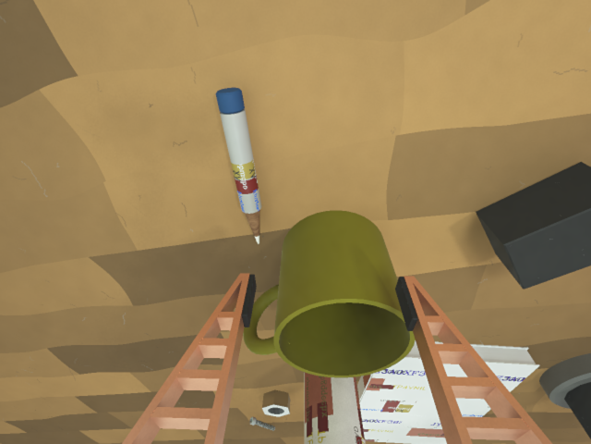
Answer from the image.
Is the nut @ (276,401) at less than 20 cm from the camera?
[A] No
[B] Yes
[A]
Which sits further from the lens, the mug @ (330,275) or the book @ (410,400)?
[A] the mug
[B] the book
[B]
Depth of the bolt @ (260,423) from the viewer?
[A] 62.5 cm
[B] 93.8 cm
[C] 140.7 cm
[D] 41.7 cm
[D]
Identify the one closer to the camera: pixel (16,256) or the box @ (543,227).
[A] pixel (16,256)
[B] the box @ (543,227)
[B]
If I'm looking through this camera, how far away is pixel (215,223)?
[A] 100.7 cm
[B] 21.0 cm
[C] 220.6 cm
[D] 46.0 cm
[B]
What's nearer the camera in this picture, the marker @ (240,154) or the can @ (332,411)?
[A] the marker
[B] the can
[A]
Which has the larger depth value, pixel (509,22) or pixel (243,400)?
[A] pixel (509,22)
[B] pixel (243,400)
[B]
